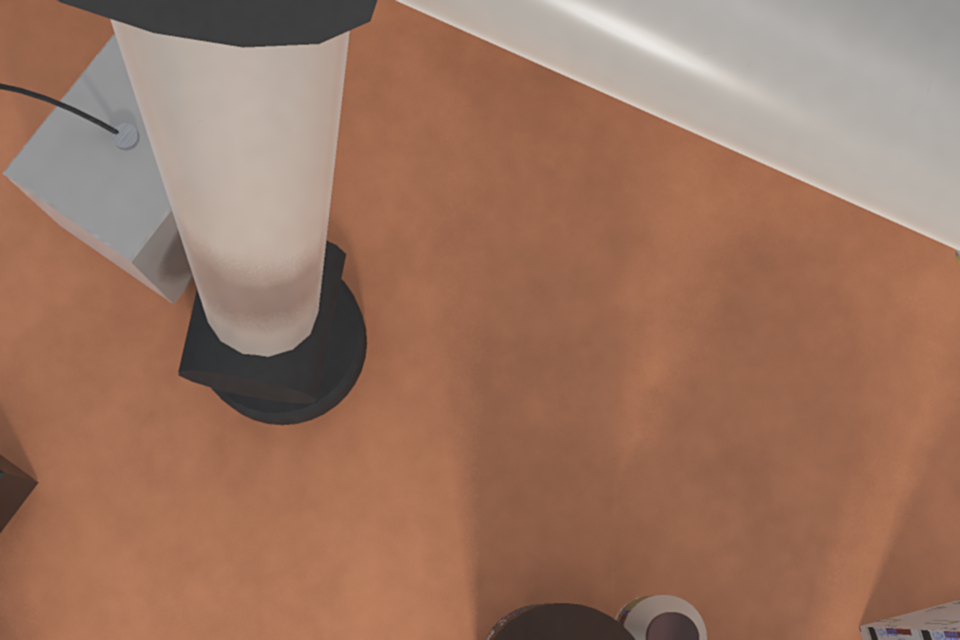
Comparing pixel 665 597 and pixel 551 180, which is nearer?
pixel 665 597

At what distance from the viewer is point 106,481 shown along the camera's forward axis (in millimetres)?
906

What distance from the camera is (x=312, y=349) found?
805mm

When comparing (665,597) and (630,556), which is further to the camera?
(630,556)

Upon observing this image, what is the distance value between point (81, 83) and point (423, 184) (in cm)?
24.5

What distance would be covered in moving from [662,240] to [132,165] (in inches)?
14.43

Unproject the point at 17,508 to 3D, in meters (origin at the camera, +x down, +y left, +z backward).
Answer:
(0.127, 0.312, -0.898)

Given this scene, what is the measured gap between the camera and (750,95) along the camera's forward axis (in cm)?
27.2

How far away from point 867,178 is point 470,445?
63.8cm

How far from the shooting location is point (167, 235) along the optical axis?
0.842 m

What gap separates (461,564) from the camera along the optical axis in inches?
35.23

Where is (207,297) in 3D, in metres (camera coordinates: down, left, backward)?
(-0.011, 0.136, -0.665)

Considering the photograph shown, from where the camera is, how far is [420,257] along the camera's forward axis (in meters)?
0.940

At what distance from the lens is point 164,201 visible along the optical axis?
82.2 centimetres

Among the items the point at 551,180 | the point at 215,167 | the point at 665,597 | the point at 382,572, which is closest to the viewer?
the point at 215,167

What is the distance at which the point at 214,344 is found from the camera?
78.6 centimetres

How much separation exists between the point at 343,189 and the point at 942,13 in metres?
0.709

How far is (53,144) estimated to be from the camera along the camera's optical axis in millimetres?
830

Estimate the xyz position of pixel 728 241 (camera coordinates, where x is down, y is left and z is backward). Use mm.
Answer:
(-56, -176, -942)

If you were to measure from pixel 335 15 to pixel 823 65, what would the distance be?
9.8 cm

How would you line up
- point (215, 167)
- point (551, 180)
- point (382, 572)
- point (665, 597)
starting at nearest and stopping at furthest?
point (215, 167) → point (665, 597) → point (382, 572) → point (551, 180)

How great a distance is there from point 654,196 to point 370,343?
8.96 inches
